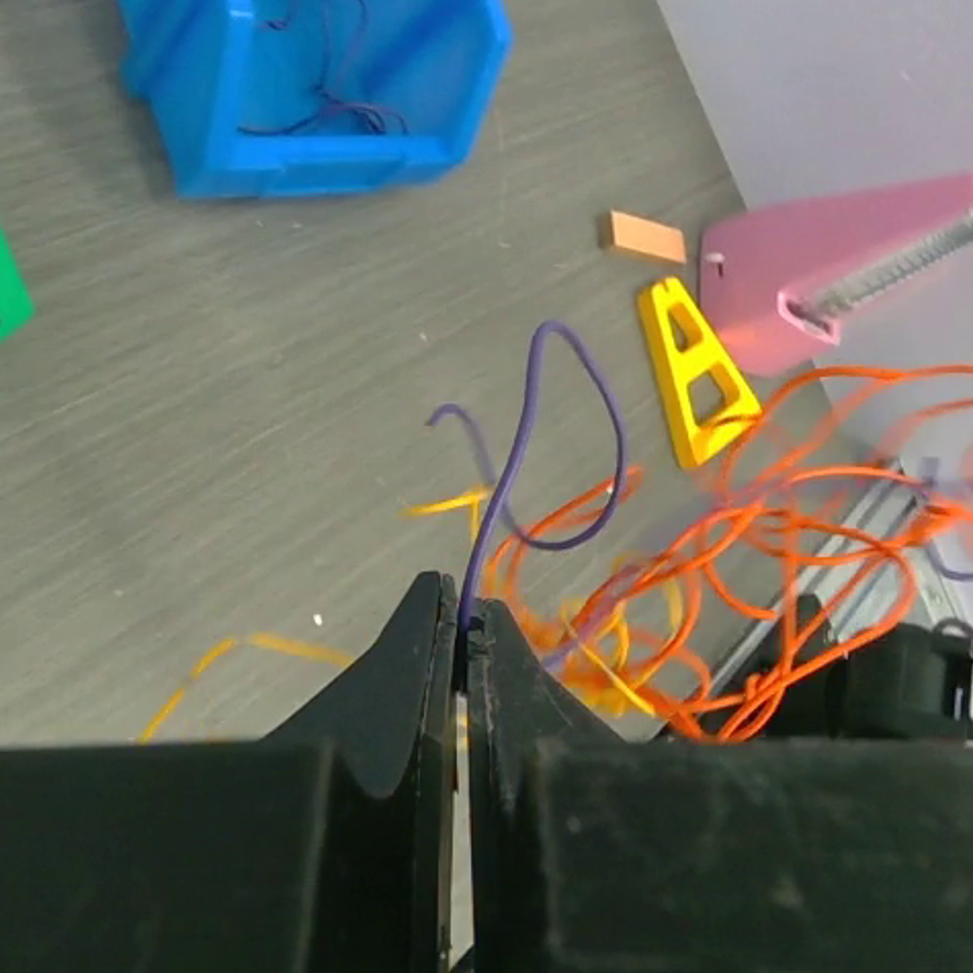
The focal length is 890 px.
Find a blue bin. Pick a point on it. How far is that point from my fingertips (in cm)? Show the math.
Where the fingertips would meet: pixel (460, 603), depth: about 14.9 cm
Blue bin: pixel (234, 62), depth: about 35.1 cm
Ahead = object depth - fingertip depth = 35.1 - 14.9 = 20.2 cm
Right of the fingertips: about -9.5 cm
Down from the fingertips: about -19.0 cm
Total distance = sqrt(ahead^2 + right^2 + down^2) = sqrt(20.2^2 + (-9.5)^2 + (-19.0)^2) = 29.3 cm
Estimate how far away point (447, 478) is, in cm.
50.2
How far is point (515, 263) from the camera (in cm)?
56.3
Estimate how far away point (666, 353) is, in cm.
61.8
